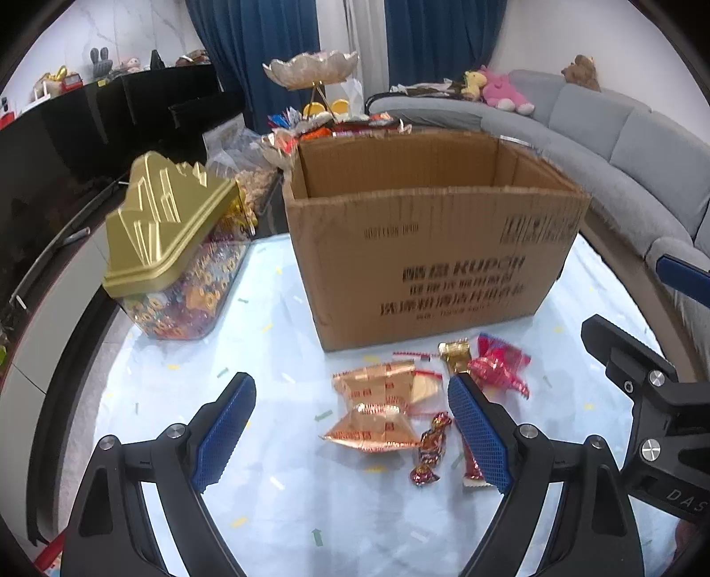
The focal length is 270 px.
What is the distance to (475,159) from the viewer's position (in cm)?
25.6

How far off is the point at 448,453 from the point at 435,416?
0.108 feet

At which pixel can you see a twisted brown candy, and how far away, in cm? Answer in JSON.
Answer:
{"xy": [431, 447], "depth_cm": 16.7}

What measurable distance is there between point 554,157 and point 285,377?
50.38 inches

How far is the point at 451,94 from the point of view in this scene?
152.1cm

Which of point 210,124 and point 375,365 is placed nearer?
point 375,365

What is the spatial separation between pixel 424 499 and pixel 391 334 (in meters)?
0.141

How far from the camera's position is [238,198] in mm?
337

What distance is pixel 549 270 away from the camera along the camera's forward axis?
0.642ft

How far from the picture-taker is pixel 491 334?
0.243 metres

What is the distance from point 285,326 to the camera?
0.273m

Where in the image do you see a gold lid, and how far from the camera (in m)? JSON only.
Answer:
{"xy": [168, 231], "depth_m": 0.215}

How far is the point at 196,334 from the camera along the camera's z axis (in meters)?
0.267

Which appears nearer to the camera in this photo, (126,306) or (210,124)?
(126,306)

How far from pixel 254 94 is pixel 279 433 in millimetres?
2642

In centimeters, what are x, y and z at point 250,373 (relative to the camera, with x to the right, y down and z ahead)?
(-9.5, 6.7, 23.7)

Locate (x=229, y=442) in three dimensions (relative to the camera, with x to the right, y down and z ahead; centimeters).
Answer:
(-4.3, 4.9, 8.0)

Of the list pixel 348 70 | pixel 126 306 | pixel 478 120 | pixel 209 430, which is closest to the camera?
pixel 209 430

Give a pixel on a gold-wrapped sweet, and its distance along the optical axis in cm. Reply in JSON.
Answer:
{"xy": [456, 357], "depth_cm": 22.6}

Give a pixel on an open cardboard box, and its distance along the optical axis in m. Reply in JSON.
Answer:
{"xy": [427, 248], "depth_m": 0.166}

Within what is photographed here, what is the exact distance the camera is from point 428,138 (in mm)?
239
